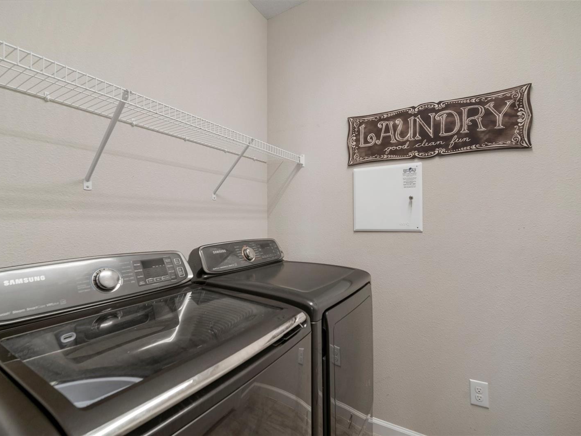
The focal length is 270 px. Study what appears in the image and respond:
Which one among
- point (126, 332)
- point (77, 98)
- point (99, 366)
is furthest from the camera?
point (77, 98)

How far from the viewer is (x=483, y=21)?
1410mm

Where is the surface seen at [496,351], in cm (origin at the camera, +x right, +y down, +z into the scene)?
(105, 67, 136)

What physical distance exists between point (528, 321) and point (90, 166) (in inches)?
81.8

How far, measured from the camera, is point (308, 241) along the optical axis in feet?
6.40

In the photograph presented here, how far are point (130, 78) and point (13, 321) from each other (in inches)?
40.2

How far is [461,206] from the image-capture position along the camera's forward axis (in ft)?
4.77

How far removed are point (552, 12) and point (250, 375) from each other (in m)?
1.99

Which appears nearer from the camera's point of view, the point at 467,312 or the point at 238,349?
the point at 238,349

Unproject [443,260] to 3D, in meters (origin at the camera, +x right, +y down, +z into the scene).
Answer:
(0.85, 0.24, 1.50)

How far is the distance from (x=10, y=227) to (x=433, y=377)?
2017 millimetres

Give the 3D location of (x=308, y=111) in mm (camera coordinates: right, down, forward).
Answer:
(133, -769, 1960)

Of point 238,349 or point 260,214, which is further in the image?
point 260,214

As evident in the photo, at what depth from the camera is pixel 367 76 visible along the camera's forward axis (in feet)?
5.70

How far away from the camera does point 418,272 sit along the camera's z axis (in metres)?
1.56

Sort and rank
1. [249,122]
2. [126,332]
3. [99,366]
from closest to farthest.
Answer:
[99,366]
[126,332]
[249,122]

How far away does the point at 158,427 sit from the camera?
45 centimetres

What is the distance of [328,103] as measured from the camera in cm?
188

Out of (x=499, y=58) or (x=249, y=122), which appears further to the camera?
(x=249, y=122)

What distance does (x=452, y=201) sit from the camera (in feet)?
4.85

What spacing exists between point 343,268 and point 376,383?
0.81 m

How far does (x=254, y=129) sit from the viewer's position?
2.01 metres

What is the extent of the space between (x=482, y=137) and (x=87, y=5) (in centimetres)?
187
